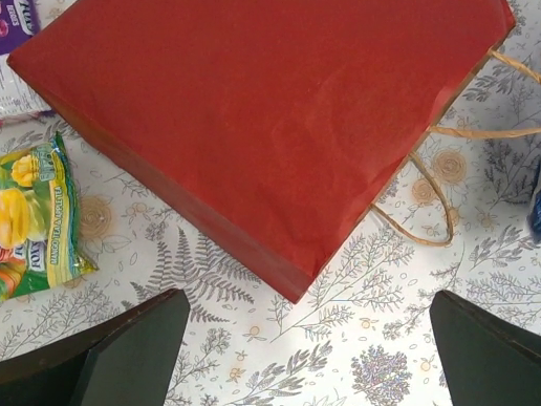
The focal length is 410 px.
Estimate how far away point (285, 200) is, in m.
0.258
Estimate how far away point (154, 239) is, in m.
0.387
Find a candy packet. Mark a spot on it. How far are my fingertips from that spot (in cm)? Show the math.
Where the fingertips would meet: at (307, 297), depth ≈ 14.9 cm
Candy packet: at (22, 223), depth ≈ 34.4 cm
Ahead = object depth − fingertip depth = 34.4 − 14.9 = 19.5 cm
Right of the fingertips ≈ -24.8 cm
Down from the fingertips ≈ -3.7 cm
Distance = √(ahead² + right² + down²) = √(19.5² + (-24.8)² + (-3.7)²) = 31.8 cm
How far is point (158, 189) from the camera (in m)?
0.346
